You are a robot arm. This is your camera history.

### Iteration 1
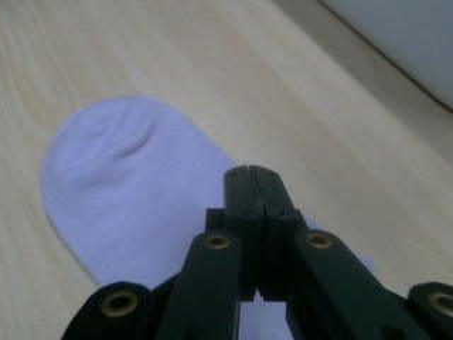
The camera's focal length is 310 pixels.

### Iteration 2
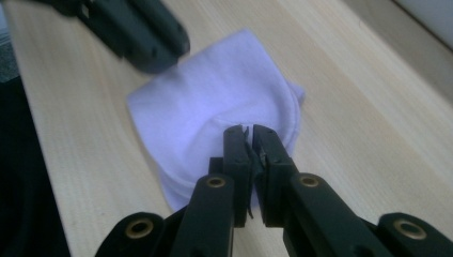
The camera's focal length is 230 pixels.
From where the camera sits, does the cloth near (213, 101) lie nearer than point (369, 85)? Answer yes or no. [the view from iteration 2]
Yes.
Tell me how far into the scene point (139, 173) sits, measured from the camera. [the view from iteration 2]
13 centimeters.
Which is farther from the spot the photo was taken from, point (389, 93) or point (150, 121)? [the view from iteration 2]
Point (389, 93).
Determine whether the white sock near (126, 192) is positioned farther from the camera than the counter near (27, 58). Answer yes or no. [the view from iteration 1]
No.
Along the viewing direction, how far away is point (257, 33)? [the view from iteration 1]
21 centimeters.
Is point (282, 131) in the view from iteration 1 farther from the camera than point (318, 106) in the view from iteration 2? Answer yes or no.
Yes.
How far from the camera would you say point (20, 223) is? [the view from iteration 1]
14 centimeters.
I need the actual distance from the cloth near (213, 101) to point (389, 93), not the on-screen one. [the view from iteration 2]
12 centimeters.
